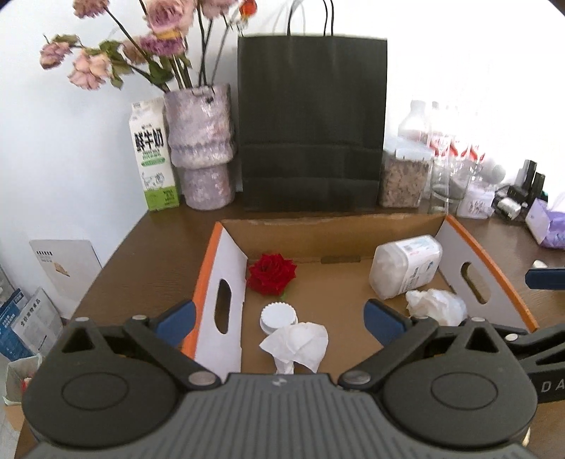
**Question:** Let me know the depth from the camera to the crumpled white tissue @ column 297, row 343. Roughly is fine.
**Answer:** 9 in

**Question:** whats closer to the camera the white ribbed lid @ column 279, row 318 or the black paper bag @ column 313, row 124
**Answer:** The white ribbed lid

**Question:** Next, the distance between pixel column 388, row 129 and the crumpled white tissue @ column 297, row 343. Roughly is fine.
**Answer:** 19 in

